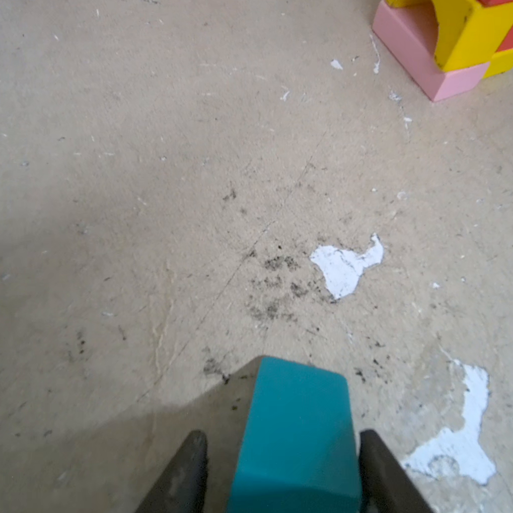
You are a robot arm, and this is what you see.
Q1. Please estimate the fingertips' distance from the teal painted wood block @ 296,406.
A1. 1.3 cm

Q2. Please estimate the fingertips' distance from the yellow arch block @ 461,18.
A: 28.9 cm B: 17.3 cm C: 6.2 cm D: 10.3 cm
A2. B: 17.3 cm

Q3. Please estimate the fingertips' distance from the pink brick @ 424,58.
A: 17.9 cm B: 8.3 cm
A3. A: 17.9 cm

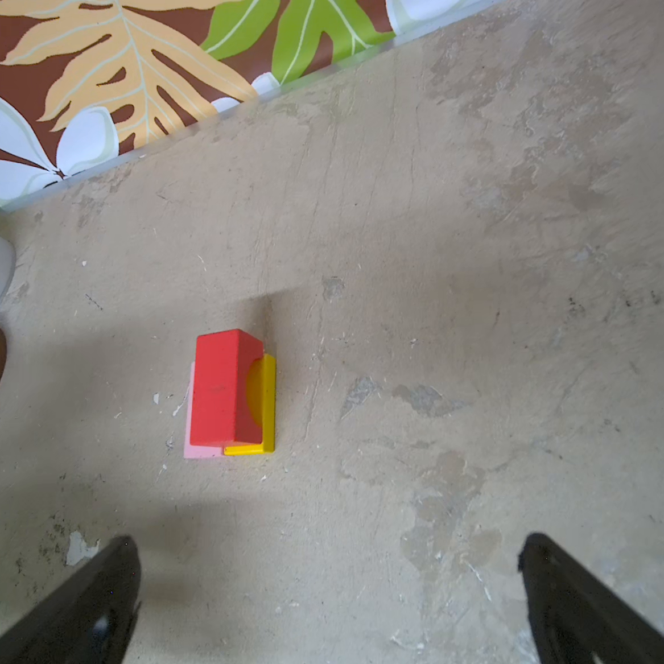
Q4. Please estimate the fingertips' distance from the yellow base block @ 267,408.
A: 15.1 cm B: 9.1 cm
A4. A: 15.1 cm

Q5. Please estimate the fingertips' distance from the red block @ 225,388.
A: 1.6 cm B: 13.6 cm C: 6.6 cm D: 3.2 cm
A5. B: 13.6 cm

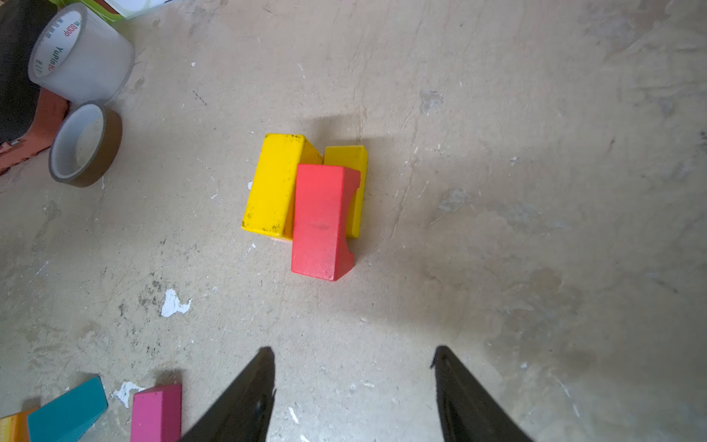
Q6. Please estimate the fingertips' distance from the yellow block @ 273,183.
A: 19.2 cm B: 9.6 cm
A6. B: 9.6 cm

Q7. Please estimate the fingertips' distance from the red block @ 321,218.
A: 6.8 cm B: 12.5 cm
A7. A: 6.8 cm

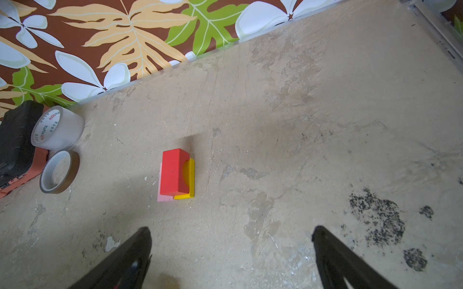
Q8. Please estimate the fingertips' distance from the red block @ 172,172.
A: 25.7 cm B: 16.1 cm
A8. B: 16.1 cm

